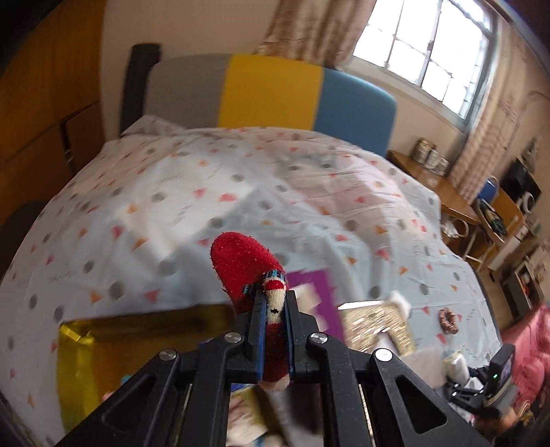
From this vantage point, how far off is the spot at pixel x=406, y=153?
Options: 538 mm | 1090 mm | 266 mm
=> 1090 mm
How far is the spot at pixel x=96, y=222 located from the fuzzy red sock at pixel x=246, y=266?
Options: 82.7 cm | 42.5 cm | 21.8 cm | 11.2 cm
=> 42.5 cm
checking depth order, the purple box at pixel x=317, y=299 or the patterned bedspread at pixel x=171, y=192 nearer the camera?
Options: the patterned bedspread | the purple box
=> the purple box
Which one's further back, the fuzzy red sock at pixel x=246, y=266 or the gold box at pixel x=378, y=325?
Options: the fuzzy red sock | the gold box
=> the gold box
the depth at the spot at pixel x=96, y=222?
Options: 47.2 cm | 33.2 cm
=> 33.2 cm
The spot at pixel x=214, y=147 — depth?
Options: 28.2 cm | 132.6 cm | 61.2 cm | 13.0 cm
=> 61.2 cm
